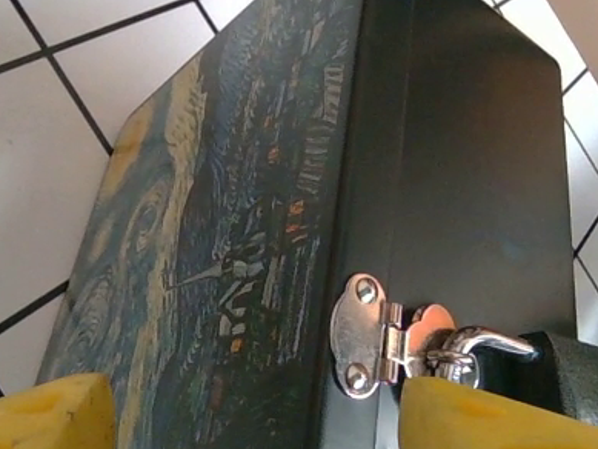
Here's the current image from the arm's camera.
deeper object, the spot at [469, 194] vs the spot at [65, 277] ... spot at [65, 277]
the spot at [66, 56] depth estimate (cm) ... 28.5
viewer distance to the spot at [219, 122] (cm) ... 18.3
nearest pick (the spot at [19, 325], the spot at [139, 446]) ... spot at [139, 446]
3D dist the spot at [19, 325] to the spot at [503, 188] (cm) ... 19.4
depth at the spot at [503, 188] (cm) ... 16.6
